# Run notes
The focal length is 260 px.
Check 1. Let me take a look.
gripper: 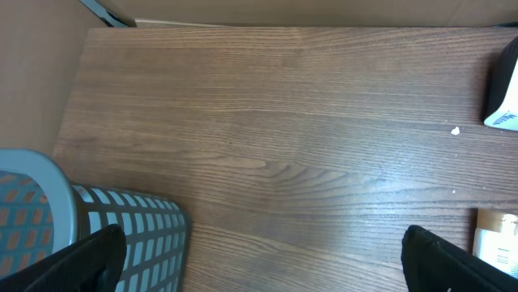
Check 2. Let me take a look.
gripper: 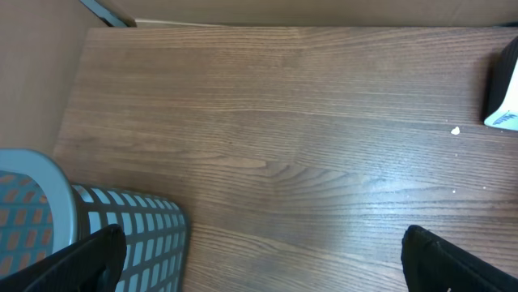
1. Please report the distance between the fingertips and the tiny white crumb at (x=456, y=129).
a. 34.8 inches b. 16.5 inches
b
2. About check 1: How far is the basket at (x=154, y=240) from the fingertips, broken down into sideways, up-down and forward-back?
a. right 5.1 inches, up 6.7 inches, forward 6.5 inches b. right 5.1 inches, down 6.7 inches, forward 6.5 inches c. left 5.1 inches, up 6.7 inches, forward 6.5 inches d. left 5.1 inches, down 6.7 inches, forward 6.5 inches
d
